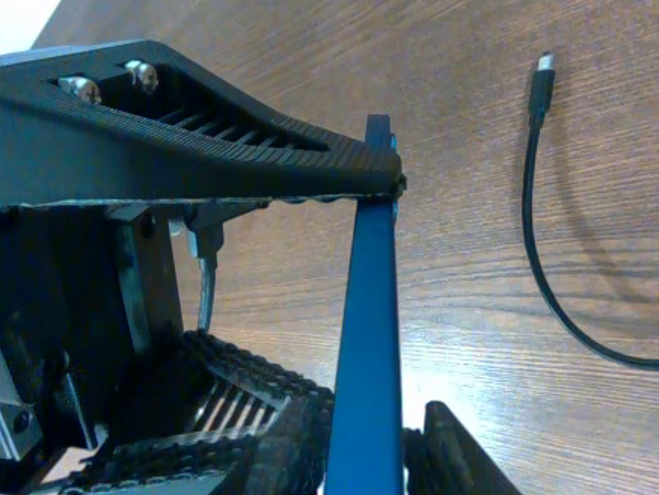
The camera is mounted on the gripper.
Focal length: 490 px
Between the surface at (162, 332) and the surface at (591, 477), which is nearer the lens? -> The surface at (162, 332).
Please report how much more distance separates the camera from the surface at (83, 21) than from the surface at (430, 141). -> Approx. 0.368 m.
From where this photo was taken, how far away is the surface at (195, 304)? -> Approx. 0.517 m.
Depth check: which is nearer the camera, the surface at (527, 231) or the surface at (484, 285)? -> The surface at (527, 231).
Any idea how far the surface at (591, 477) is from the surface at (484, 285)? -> Approx. 0.106 m.
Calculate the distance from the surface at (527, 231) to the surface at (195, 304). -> Approx. 0.381 m.
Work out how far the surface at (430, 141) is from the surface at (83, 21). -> Approx. 0.566 m.
